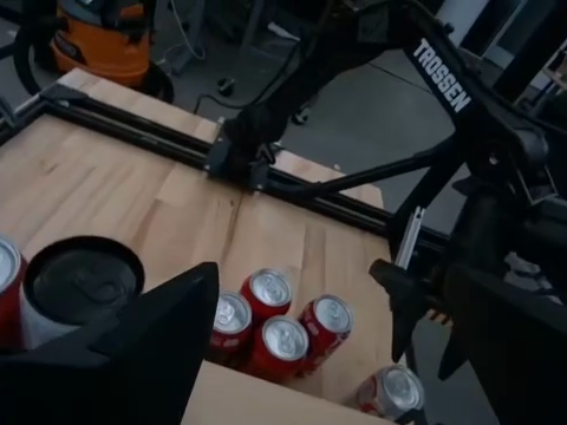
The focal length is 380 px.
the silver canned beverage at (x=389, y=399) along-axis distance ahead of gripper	23.5 cm
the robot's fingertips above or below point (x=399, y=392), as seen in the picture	above
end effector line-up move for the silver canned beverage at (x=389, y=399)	right: 8.8 cm; down: 28.4 cm
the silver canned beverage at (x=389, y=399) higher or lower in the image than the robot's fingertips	lower
